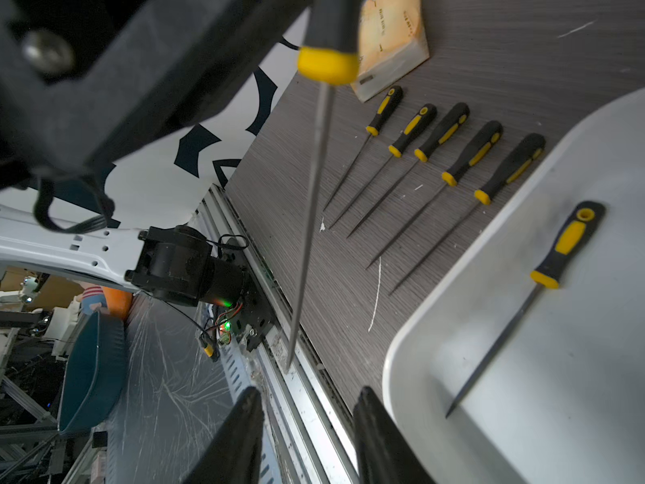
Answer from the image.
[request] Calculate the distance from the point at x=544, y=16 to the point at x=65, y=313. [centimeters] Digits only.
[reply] 132.0
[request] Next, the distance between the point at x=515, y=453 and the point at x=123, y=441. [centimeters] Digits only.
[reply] 66.9
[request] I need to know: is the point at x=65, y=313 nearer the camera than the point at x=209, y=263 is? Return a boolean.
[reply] False
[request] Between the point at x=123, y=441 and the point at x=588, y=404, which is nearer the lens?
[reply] point at x=588, y=404
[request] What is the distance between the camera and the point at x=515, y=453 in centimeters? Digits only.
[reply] 17.8
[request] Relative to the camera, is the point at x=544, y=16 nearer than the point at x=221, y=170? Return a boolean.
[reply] True
